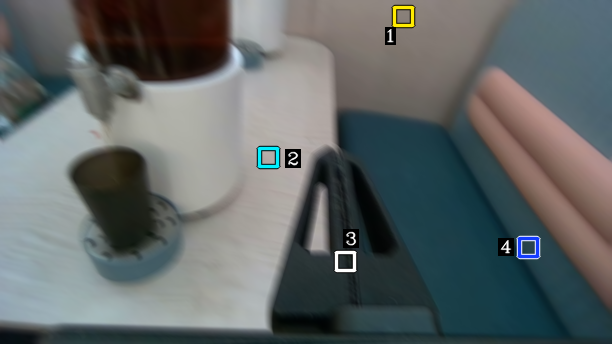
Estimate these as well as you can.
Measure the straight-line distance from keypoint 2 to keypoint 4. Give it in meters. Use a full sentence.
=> The distance separating keypoint 2 and keypoint 4 is roughly 0.853 m.
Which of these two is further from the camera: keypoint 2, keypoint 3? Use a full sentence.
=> Between keypoint 2 and keypoint 3, the more distant from the lens is keypoint 2.
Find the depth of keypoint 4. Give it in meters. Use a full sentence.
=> The depth of keypoint 4 is 0.940 m.
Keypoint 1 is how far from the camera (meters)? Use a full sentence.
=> By my estimate, keypoint 1 is 1.239 m from the camera.
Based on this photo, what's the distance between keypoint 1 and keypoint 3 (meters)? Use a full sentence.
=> The distance from keypoint 1 to keypoint 3 is 1.383 m.
